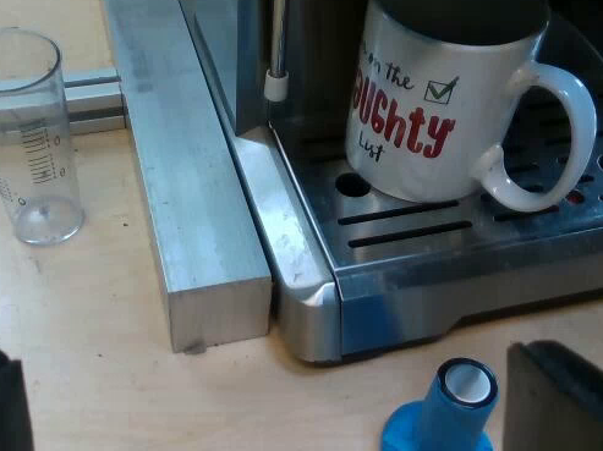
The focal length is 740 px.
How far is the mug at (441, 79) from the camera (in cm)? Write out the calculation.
Actual size ≈ 10.2 cm
Edge pixels: (357, 72), (588, 93)
Size in the image = sqrt((588 - 357)^2 + (93 - 72)^2) = 232 px
Depth = focal length * actual size / size in the image = 740 * 10.2 / 232 = 32.5 cm
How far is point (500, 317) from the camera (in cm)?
40.7
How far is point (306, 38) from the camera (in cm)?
38.1
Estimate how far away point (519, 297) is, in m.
0.380
